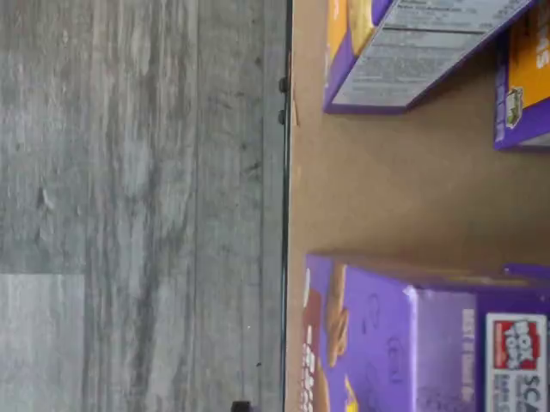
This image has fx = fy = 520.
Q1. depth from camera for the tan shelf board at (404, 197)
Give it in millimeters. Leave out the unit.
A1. 312

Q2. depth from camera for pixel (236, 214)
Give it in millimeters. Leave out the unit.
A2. 377

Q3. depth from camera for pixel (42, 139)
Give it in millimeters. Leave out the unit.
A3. 370

